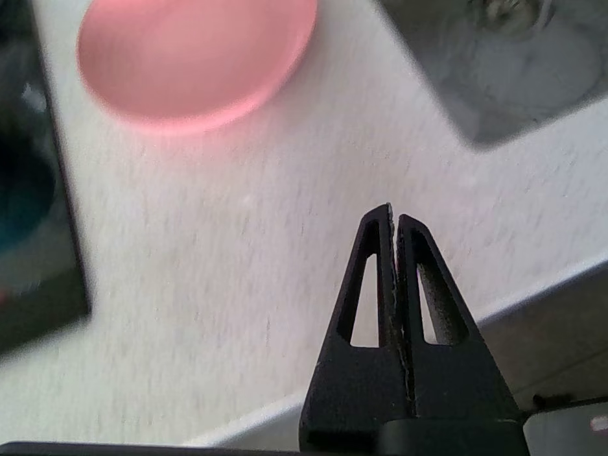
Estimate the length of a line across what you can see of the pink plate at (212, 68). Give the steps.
True size: about 17.1 cm
Endpoints: (78, 68), (295, 68)
Apparent size = 295 - 78 = 217 px
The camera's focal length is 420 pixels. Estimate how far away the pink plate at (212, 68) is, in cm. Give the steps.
Distance = focal length * true size / apparent size = 420 * 17.1 / 217 = 33.1 cm
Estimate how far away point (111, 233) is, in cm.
30.8
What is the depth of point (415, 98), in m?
0.318
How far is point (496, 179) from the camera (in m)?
0.289
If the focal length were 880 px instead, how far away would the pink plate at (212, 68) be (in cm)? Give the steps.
Distance = focal length * true size / apparent size = 880 * 17.1 / 217 = 69.3 cm
